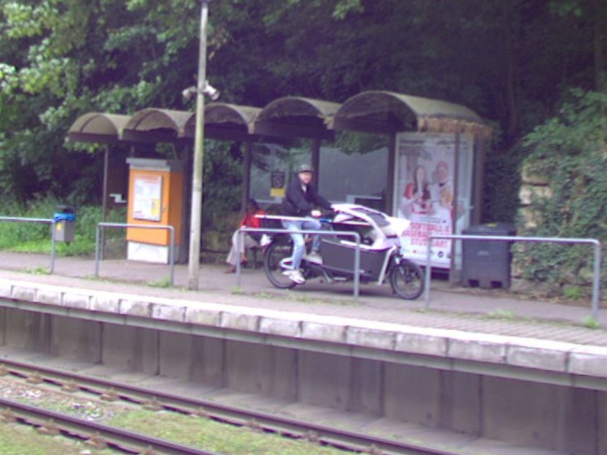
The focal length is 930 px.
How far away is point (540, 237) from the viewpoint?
12702 mm

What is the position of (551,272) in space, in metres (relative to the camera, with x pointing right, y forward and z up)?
(3.20, 12.50, -0.56)

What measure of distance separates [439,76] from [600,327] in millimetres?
6129

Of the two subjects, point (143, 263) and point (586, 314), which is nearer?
point (586, 314)

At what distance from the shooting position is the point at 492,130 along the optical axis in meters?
15.0

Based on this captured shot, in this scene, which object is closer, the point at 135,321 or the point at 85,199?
the point at 135,321

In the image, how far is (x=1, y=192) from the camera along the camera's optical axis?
23415 millimetres

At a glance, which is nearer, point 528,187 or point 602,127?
point 602,127

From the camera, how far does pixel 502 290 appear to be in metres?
13.4

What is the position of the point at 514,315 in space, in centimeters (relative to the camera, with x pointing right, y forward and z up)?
(257, 1183, -104)

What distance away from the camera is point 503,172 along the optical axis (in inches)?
576

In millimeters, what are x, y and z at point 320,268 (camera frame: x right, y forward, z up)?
(213, 12873, -546)

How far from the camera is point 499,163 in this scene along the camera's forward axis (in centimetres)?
1479

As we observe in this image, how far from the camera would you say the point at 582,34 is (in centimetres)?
1589

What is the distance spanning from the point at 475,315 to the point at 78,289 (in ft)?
21.7

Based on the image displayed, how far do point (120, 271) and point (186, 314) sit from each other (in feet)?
21.1

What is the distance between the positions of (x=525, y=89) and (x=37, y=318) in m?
9.57

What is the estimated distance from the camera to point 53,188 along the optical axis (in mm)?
24252

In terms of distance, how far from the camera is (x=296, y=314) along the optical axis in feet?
39.0

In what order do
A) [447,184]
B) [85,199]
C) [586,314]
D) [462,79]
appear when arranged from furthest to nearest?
1. [85,199]
2. [462,79]
3. [447,184]
4. [586,314]

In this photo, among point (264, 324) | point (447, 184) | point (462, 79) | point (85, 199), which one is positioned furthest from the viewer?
point (85, 199)

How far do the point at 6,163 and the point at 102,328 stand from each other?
1242 cm

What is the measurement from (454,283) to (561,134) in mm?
3001
